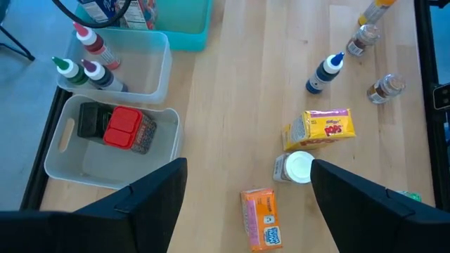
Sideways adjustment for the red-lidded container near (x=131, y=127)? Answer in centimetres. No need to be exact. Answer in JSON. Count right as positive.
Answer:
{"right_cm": -16}
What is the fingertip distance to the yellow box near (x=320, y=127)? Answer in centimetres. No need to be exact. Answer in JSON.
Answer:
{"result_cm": 24}
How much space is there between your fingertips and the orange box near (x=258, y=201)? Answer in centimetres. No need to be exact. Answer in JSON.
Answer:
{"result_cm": 20}
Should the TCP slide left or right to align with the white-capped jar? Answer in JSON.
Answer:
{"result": "right"}
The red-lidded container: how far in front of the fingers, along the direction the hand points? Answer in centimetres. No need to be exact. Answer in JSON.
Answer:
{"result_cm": 24}
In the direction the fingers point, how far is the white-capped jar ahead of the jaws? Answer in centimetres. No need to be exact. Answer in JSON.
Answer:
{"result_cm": 19}
